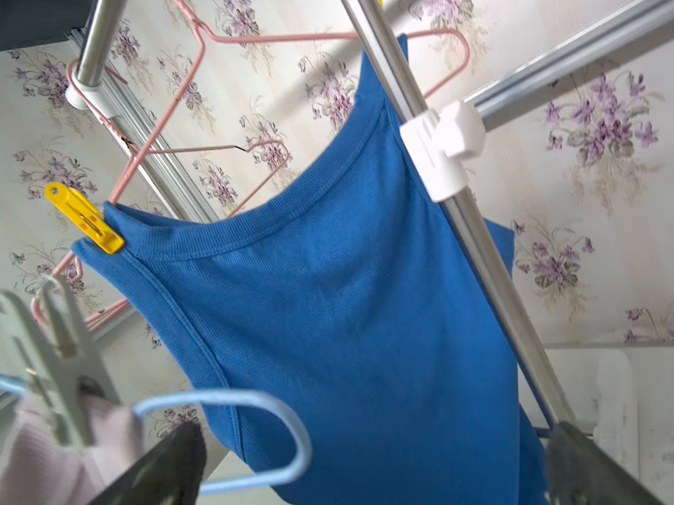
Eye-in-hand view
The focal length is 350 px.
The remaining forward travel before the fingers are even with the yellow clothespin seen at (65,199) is 6 in.
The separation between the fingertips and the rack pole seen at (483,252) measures 7 in.
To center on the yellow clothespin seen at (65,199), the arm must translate left.
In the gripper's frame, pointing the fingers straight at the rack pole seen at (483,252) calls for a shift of 3 in to the right and 1 in down.
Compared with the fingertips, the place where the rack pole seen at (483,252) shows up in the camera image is higher.
